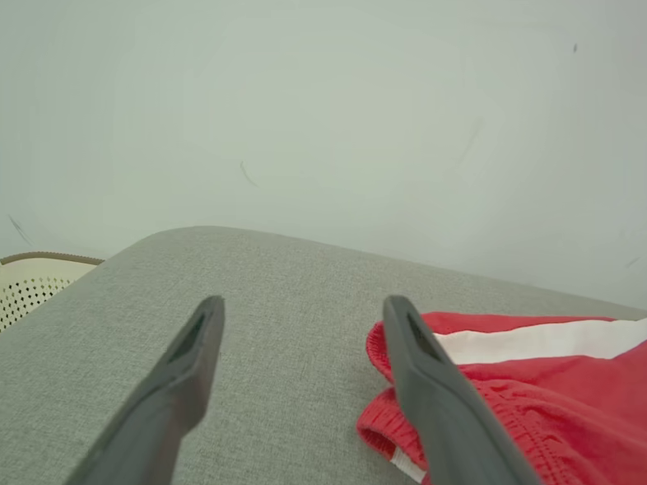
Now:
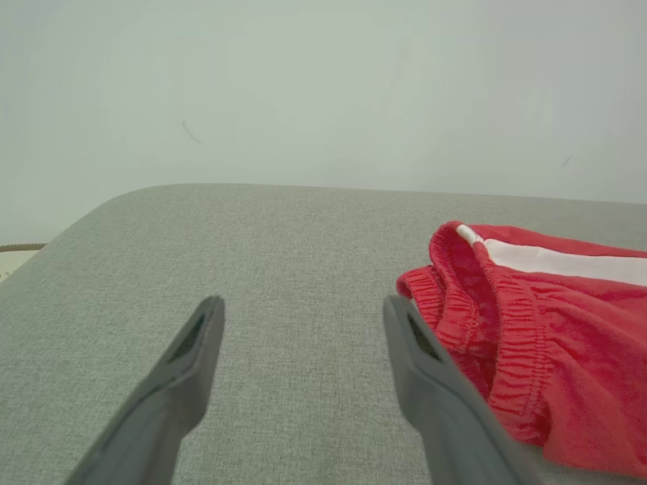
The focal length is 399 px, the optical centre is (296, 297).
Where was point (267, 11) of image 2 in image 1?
[347, 68]
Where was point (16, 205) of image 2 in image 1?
[63, 215]
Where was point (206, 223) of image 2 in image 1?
[252, 284]
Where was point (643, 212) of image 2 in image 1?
out of view
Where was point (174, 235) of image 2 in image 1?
[218, 293]
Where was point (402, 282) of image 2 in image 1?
hidden
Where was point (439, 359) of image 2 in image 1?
on the gripper
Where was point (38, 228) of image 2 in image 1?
[79, 240]
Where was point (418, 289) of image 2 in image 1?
hidden
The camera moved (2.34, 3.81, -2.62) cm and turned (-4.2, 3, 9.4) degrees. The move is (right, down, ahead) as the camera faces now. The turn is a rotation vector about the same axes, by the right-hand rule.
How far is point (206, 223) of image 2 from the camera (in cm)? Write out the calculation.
Match in image 1: (252, 284)
Lens distortion: small
Without the rotation = (252, 284) rotated by (4.2, -3, -9.4) degrees = (227, 264)
Shift in y = 264 − 223 = 41 px
Pixels from centre = 264 − 297 = -33 px
Depth = (focal length × move down − pixels from centre × move ahead) / shift = (399 × 3.81 − (-33) × (-2.62)) / 41 = (1520.19 − 86.46) / 41 = 1433.73 / 41 = 35.0 cm
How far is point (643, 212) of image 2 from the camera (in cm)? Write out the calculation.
Match in image 1: out of view, so can't triangulate
Depth by eye ≈ 38.2 cm
